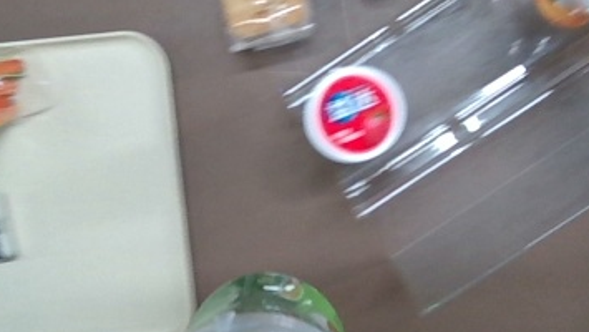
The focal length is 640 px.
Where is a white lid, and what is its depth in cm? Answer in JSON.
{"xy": [355, 107], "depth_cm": 36.3}
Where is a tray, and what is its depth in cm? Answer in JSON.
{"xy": [87, 170], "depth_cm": 53.6}
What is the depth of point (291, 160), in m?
0.538
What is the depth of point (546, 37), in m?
0.525
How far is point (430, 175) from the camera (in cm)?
53.8
